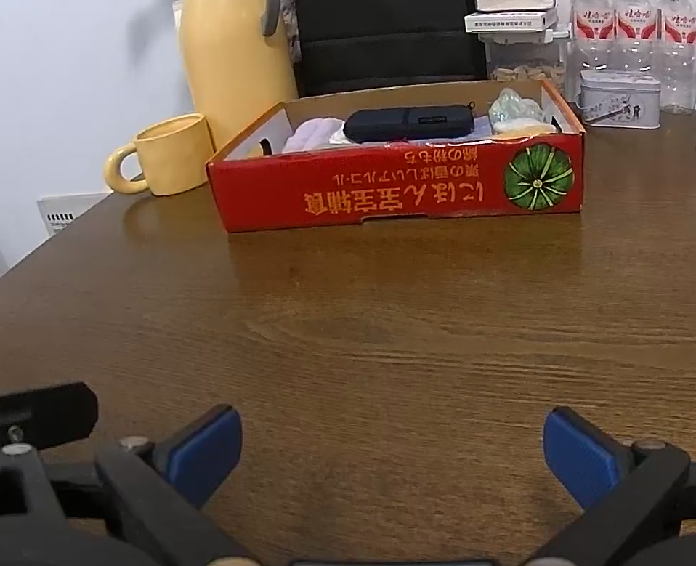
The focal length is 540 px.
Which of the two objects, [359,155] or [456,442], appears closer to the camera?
[456,442]

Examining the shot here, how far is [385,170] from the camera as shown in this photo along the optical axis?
1.394ft

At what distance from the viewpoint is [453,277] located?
1.203ft

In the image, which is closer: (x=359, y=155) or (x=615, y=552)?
(x=615, y=552)

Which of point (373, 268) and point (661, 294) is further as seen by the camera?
point (373, 268)

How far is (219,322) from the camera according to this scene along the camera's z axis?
0.371 meters

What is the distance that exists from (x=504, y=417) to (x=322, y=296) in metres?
0.164

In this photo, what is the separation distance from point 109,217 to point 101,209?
4.5 cm

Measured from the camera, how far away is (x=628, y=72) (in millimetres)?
591

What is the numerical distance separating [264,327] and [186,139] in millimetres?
338

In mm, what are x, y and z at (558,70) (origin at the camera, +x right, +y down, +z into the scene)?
(257, -266, 601)

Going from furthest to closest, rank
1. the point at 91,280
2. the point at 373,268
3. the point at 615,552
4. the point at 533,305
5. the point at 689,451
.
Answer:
the point at 91,280 → the point at 373,268 → the point at 533,305 → the point at 689,451 → the point at 615,552

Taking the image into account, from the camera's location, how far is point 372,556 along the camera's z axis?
7.99 inches

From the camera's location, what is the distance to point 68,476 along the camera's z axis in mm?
82

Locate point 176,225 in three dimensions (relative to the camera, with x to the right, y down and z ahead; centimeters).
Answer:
(-17.7, -5.9, 53.6)

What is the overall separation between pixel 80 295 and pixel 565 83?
634mm

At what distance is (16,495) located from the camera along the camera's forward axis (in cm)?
7.4

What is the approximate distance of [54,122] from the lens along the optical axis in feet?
3.727

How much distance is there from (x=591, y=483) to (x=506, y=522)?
0.117 meters

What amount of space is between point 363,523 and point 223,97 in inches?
21.33

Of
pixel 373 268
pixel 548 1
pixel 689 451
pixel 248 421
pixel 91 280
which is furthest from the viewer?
pixel 548 1

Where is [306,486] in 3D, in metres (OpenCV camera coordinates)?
(-0.021, 0.095, 0.240)

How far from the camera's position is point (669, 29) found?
56.2cm
